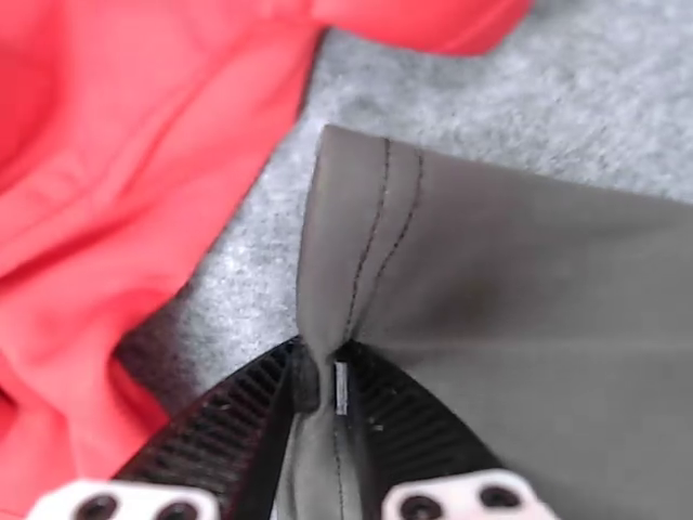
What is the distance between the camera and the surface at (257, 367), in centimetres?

10.5 cm

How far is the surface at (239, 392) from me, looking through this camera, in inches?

3.9 in

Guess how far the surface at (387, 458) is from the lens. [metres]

0.082 m

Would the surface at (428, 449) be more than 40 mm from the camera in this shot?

yes

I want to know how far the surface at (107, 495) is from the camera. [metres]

0.072 m

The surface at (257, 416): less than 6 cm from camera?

no

